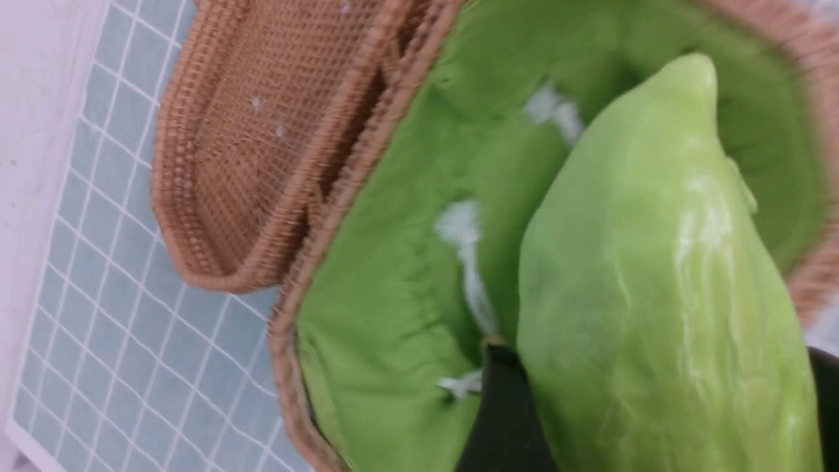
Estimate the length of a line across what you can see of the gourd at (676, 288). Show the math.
Real size ≈ 4.2 cm
Opposite edges: (517, 339), (771, 258)
Size in pixels = √((771 - 517)² + (339 - 258)²) = 267 px
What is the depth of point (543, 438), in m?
0.084
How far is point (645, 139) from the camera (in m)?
0.093
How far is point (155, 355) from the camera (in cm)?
49.2
